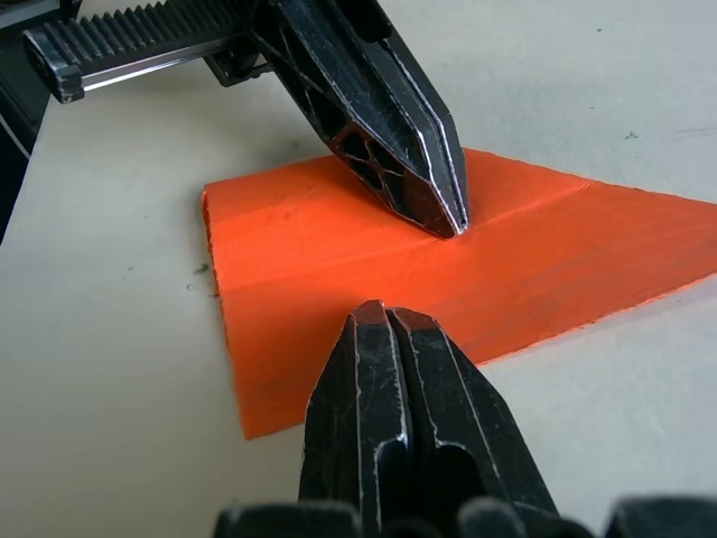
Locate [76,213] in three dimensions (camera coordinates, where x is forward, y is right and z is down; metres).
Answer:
(0.136, -0.089, -0.017)

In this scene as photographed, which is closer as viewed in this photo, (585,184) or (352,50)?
(352,50)

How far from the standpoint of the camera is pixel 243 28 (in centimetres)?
11.7

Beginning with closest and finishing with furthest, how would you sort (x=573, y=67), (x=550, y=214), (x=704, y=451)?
(x=704, y=451) < (x=550, y=214) < (x=573, y=67)

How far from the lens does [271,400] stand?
95mm

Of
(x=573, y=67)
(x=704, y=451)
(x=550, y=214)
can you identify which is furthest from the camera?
(x=573, y=67)

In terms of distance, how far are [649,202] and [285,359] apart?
106 millimetres

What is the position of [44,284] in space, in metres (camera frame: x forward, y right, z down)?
(0.122, -0.089, 0.005)

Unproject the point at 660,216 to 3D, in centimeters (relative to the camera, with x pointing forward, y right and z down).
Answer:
(11.4, 8.0, -1.3)

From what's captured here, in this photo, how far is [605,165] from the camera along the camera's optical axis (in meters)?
0.13

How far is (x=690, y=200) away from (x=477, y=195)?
0.188 ft

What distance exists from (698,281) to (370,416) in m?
0.09

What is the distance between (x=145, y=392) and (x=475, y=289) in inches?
3.27

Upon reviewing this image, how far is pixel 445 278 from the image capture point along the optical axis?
110mm

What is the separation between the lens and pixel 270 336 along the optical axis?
0.10 meters

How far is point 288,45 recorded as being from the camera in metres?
0.11

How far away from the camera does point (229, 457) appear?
0.09m

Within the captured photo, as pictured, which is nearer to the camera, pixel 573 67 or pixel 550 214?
pixel 550 214

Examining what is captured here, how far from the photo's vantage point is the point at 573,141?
13.8 centimetres

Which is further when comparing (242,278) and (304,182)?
(304,182)

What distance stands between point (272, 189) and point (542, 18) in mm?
139

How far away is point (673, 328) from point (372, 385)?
0.08 m

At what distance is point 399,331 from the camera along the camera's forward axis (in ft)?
0.28
